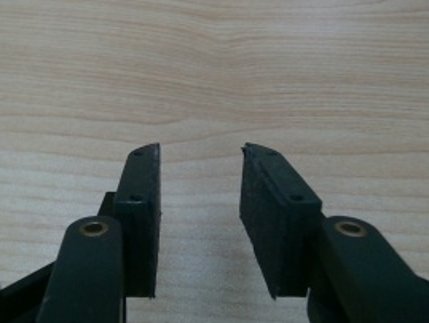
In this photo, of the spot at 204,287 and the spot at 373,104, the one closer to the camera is the spot at 204,287.
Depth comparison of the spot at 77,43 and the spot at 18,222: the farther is the spot at 77,43.
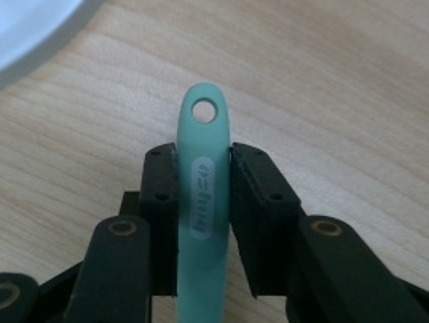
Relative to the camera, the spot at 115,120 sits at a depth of 13.0 centimeters.
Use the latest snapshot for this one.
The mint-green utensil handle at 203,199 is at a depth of 10.0 centimeters.
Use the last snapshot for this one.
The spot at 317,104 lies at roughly 13.8 centimeters from the camera.
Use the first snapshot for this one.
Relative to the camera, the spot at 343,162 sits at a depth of 14.7 centimeters.
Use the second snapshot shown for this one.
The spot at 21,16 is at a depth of 12.0 centimeters.
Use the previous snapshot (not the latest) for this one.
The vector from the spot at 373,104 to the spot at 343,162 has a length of 3.4 centimeters.
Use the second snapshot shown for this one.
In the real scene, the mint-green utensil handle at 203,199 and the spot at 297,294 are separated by 3.6 centimeters, point to point.
